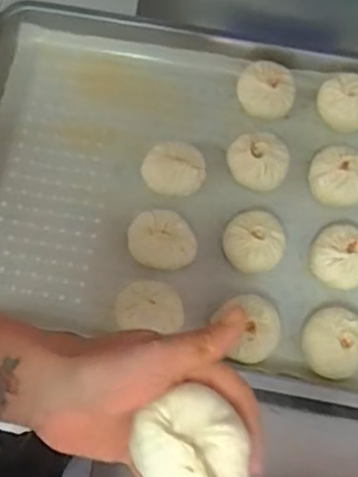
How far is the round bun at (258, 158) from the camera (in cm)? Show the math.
Edge pixels: (226, 160), (290, 160)
Actual size ≈ 7.1 cm
Apparent size = 290 - 226 = 64 px
Focal length ≈ 580 px
Depth = focal length × actual size / apparent size = 580 × 7.1 / 64 = 64.3 cm
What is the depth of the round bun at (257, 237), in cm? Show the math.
Edge pixels: (221, 241), (286, 241)
Actual size ≈ 6.9 cm
Apparent size = 286 - 221 = 65 px
Depth = focal length × actual size / apparent size = 580 × 6.9 / 65 = 61.6 cm
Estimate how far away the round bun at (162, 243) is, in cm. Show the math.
Edge pixels: (127, 240), (197, 240)
Actual size ≈ 7.3 cm
Apparent size = 197 - 127 = 70 px
Depth = focal length × actual size / apparent size = 580 × 7.3 / 70 = 60.5 cm
